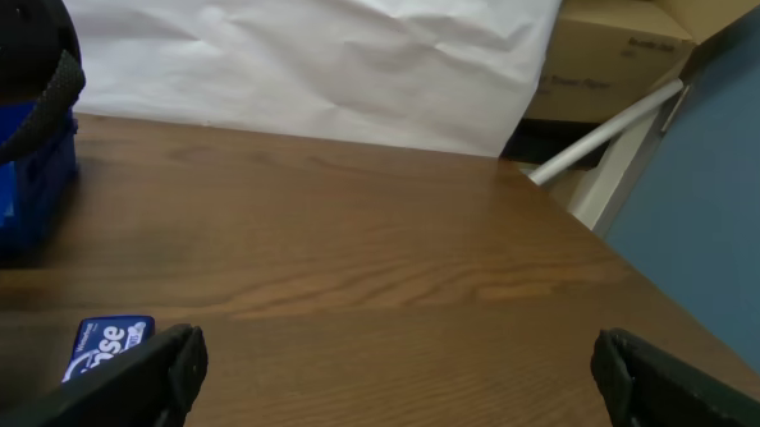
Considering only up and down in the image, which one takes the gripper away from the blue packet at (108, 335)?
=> Up
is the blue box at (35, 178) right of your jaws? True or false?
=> False
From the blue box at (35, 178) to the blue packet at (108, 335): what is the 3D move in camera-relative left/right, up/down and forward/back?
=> Right 95 millimeters, down 96 millimeters and back 59 millimeters
